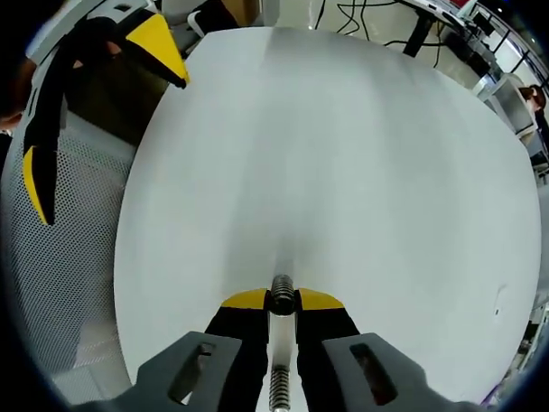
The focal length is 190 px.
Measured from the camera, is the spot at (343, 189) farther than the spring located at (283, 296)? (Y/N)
Y
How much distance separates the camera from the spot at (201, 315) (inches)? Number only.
5.5
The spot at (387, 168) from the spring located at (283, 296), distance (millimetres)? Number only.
156
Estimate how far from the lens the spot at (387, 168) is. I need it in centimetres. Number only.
16.6
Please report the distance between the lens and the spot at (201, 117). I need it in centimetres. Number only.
18.6
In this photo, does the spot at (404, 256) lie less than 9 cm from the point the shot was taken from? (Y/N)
N
